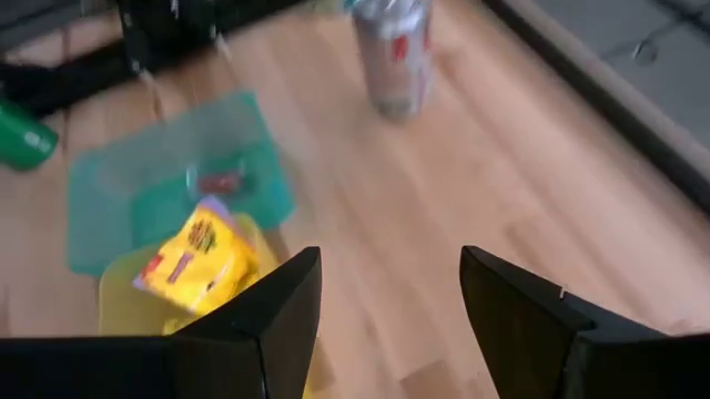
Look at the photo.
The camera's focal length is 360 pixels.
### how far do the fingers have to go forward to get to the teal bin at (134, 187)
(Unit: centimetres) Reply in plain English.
Counting only the direction the gripper points, the teal bin at (134, 187) is ahead of the jaw tips by 26.8 centimetres.

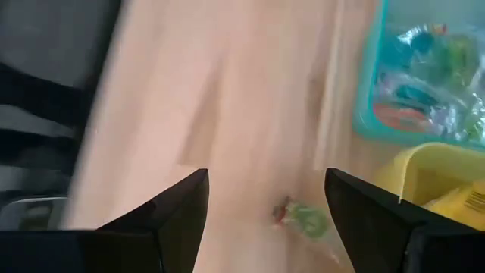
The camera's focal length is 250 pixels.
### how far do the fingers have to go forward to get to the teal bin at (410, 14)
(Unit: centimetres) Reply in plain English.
Counting only the direction the gripper points, the teal bin at (410, 14) is ahead of the jaw tips by 12.7 centimetres.

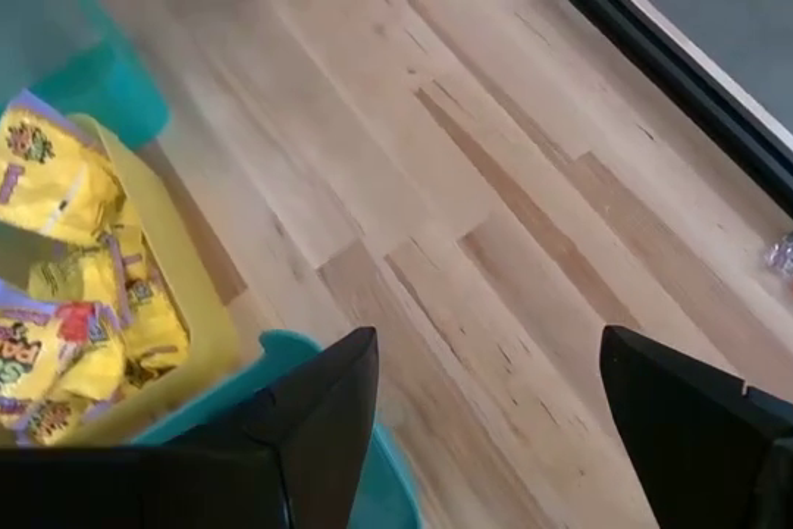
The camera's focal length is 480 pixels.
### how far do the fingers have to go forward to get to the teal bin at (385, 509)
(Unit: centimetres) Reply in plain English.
Counting only the direction the gripper points, the teal bin at (385, 509) is ahead of the jaw tips by 11.7 centimetres.

